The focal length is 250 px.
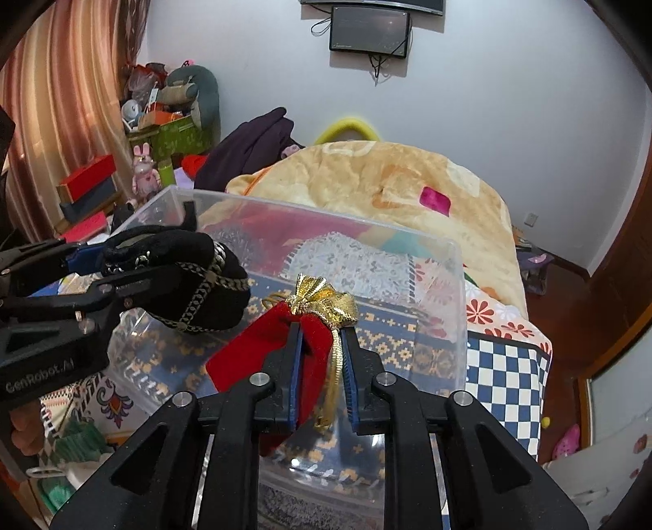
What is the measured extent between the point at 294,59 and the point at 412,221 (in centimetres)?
127.9

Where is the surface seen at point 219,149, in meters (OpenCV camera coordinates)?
(-0.338, -0.409, 0.740)

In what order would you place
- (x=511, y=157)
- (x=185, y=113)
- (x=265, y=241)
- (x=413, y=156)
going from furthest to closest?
(x=185, y=113) → (x=511, y=157) → (x=413, y=156) → (x=265, y=241)

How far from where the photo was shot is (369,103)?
114.2cm

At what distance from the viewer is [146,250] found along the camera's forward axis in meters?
0.111

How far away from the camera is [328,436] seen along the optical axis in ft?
0.445

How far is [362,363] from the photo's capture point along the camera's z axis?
86 mm

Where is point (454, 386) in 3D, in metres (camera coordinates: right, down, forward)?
(0.059, 0.051, 0.089)

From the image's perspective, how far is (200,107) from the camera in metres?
1.208

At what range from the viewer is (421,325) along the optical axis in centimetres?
18.6

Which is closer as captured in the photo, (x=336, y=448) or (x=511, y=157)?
(x=336, y=448)

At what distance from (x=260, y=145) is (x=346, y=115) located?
0.777 m

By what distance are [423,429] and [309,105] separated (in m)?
1.553

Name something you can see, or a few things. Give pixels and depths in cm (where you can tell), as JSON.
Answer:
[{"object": "red velvet pouch", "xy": [265, 350]}, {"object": "gold ribbon bow", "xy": [321, 300], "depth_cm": 12.0}, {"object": "bin", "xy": [458, 310], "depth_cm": 11.8}]

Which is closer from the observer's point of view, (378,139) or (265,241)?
(265,241)

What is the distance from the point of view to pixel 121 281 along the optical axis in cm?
8.8

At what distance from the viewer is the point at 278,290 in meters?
0.217

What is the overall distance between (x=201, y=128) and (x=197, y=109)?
0.135m
